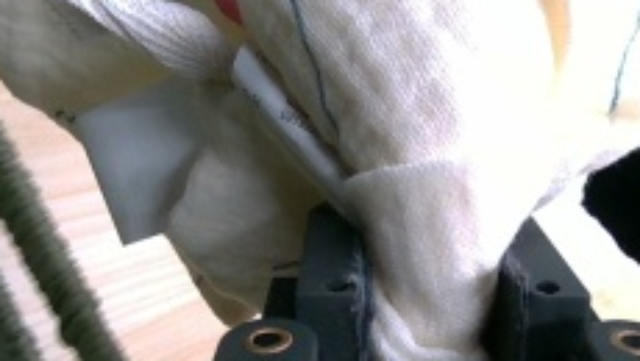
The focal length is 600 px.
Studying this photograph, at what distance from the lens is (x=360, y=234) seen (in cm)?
8.8

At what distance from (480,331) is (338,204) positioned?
28mm

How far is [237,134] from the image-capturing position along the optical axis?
0.346 feet

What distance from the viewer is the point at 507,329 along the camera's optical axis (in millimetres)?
78

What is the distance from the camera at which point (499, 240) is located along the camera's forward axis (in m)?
0.083

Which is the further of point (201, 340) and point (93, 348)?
point (201, 340)

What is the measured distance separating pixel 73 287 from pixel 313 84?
11.5cm

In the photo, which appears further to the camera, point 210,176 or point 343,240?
point 210,176

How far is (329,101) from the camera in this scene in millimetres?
82

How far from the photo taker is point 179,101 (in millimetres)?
115

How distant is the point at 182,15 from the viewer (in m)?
0.094

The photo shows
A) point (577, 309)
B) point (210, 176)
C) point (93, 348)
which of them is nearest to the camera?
point (577, 309)

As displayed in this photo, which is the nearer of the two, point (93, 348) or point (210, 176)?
point (210, 176)

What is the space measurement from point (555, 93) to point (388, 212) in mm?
29

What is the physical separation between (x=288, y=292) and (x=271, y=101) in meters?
0.028

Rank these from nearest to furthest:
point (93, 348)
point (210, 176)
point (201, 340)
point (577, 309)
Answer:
1. point (577, 309)
2. point (210, 176)
3. point (93, 348)
4. point (201, 340)

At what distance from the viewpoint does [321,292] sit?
74 mm

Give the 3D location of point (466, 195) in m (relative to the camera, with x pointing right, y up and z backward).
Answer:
(0.019, -0.002, -0.079)

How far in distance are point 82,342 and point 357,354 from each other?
0.371ft

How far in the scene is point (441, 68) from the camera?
0.252ft

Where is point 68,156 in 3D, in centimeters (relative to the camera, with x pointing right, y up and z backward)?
(-14.0, 1.3, -34.7)

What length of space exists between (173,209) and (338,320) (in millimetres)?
51

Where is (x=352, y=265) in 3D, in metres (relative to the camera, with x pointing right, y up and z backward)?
(0.004, -0.011, -0.080)
